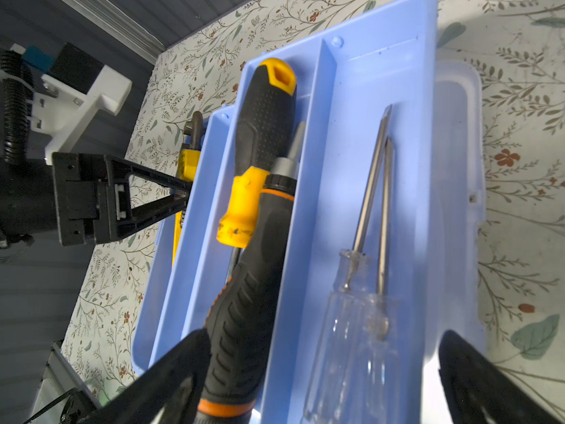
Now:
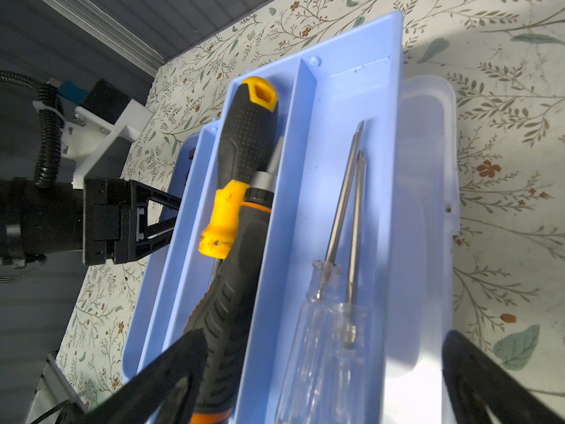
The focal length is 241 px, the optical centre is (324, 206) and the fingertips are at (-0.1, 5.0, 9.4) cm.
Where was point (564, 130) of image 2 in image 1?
out of view
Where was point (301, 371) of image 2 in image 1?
[331, 363]
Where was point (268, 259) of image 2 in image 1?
[292, 248]
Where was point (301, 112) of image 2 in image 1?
[322, 96]
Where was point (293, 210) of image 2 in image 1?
[315, 199]
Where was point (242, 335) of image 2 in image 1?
[267, 325]
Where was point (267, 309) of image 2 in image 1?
[292, 299]
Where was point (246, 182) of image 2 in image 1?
[266, 169]
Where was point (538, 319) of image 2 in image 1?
[557, 309]
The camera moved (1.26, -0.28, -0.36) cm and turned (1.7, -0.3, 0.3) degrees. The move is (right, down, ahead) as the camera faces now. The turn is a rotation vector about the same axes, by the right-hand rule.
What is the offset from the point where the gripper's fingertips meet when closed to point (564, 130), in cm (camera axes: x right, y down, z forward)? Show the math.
In image 1: out of view, so can't triangulate
Depth ≈ 17.3 cm
Right of the camera ≈ 17.4 cm
Down from the camera ≈ -5.1 cm
Offset = (right, down, depth) - fingertips = (17.4, -5.1, 17.3) - (-0.1, 5.0, 9.4) = (17.5, -10.1, 7.9) cm
If I closed now, would that point be between the fingertips? no
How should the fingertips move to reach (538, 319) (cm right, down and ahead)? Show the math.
In image 1: (557, 309)
Lens distortion: small
With the camera's turn undone = (557, 309) rotated by (-1.7, 0.3, -0.3) degrees = (563, 317)
Shift in x = 563 - 538 = 25 px
Pixels from centre = 563 - 324 = 239 px
Depth = (focal length · move right - pixels from centre · move ahead) / shift = (241 · 1.26 - 239 · (-0.36)) / 25 = (303.66 - (-86.04)) / 25 = 389.7 / 25 = 15.6 cm
Right of the camera ≈ 14.0 cm
Down from the camera ≈ 6.8 cm
Offset = (right, down, depth) - fingertips = (14.0, 6.8, 15.6) - (-0.1, 5.0, 9.4) = (14.1, 1.8, 6.2) cm
If I closed now, would that point be between the fingertips? no
